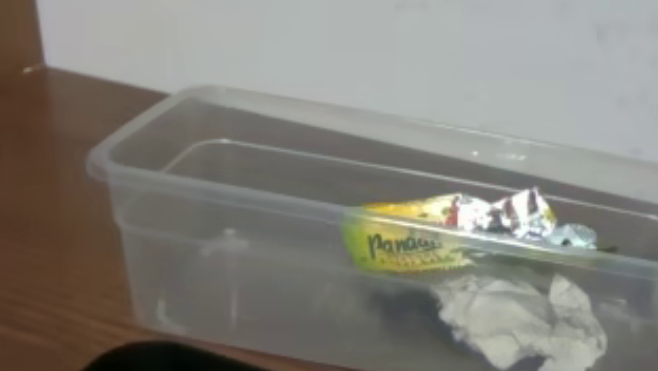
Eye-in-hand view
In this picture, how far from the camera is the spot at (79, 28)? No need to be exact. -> 73 centimeters or so.
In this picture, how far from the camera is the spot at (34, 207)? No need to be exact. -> 51 centimeters or so.
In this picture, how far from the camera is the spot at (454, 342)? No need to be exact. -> 33 centimeters or so.
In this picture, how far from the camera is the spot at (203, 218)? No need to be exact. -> 33 centimeters or so.
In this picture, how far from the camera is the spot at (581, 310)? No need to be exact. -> 30 centimeters or so.
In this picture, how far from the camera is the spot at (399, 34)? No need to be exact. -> 61 centimeters or so.
